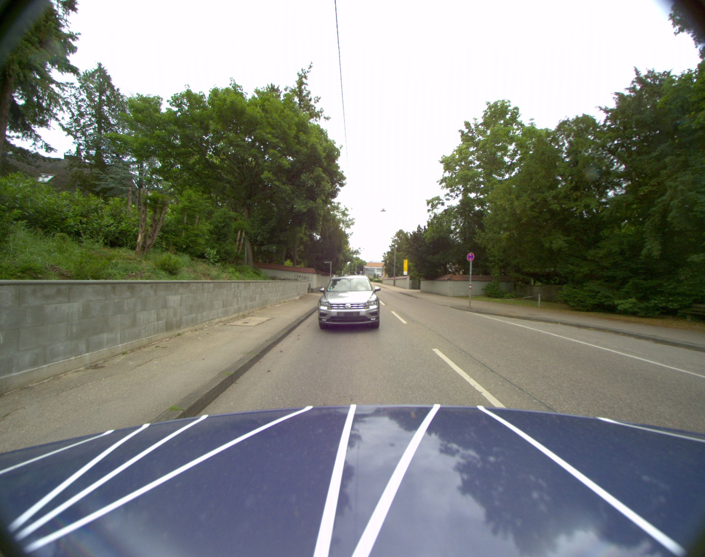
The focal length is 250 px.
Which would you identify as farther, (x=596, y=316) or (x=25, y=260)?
(x=596, y=316)

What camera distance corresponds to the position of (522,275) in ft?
75.5

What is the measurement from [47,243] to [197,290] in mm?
3885

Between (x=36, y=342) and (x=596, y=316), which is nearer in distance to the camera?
(x=36, y=342)

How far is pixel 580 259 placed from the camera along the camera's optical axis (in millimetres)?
13022

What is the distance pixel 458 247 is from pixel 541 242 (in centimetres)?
1244

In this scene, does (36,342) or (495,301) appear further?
(495,301)

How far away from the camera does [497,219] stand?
40.9 feet

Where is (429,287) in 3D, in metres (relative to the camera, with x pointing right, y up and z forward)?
(8.55, -0.65, 27.87)

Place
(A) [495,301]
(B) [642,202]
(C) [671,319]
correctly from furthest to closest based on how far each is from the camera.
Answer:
(A) [495,301]
(B) [642,202]
(C) [671,319]

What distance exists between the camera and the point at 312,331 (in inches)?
310

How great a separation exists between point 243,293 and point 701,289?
56.2 feet

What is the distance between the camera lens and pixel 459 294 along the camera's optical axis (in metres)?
22.2

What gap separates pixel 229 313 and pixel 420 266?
78.0 ft

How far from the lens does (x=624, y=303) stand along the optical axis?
35.0 feet

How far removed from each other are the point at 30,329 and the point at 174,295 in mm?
2435

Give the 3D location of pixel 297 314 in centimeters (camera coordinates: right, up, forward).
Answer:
(-236, -140, 1045)

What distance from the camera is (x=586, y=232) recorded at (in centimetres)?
1237

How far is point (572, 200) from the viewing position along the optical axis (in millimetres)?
12237

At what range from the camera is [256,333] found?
6693mm

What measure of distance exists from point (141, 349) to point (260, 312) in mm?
5651

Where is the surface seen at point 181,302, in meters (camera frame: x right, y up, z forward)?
(-3.90, -0.48, 5.58)

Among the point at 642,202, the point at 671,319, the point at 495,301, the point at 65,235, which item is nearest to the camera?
the point at 65,235
